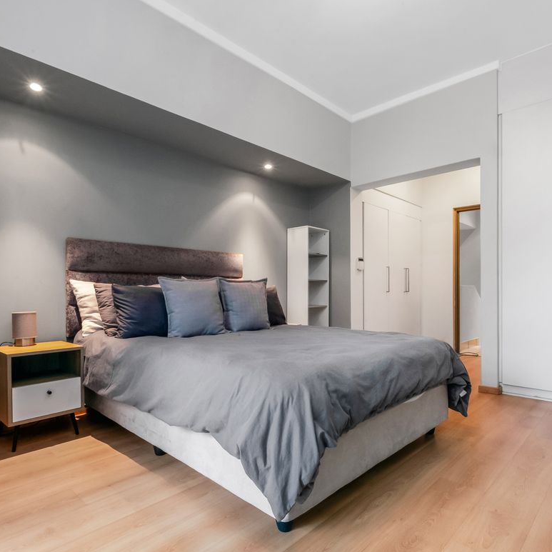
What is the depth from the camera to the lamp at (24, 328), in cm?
228.6
